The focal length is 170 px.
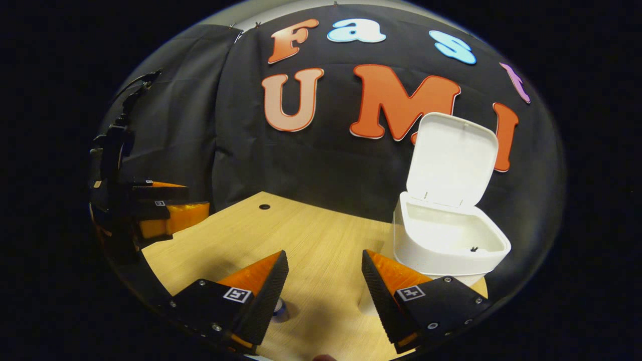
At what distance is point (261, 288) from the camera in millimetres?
79

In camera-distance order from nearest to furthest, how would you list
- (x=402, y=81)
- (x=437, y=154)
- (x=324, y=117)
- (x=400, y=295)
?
(x=400, y=295) → (x=437, y=154) → (x=402, y=81) → (x=324, y=117)

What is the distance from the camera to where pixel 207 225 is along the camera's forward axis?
0.48 metres

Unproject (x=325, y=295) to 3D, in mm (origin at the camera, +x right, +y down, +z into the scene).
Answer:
(8, 296, 295)

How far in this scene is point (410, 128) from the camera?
0.42 meters

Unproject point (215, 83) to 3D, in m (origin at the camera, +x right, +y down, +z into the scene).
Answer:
(-0.448, -0.479, 0.427)

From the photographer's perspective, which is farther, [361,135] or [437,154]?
[361,135]

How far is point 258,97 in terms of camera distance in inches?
22.41

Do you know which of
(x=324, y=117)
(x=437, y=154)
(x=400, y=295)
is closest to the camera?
(x=400, y=295)

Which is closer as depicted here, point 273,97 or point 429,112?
point 429,112

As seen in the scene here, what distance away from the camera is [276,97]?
54.4cm

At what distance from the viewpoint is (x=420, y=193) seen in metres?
0.27

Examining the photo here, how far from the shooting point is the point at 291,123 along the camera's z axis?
1.884 feet

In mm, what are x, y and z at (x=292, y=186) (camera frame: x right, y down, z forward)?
(-132, 9, 700)

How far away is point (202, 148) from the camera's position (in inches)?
20.65

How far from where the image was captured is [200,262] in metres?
0.31

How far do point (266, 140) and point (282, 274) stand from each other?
25.75 inches

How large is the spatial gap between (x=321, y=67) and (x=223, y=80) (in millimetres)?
408

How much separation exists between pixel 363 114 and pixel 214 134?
61.1cm

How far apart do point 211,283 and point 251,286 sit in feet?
0.09

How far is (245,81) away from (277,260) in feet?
2.32

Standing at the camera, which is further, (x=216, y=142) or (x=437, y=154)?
(x=216, y=142)

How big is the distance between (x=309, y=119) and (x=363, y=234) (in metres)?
0.51
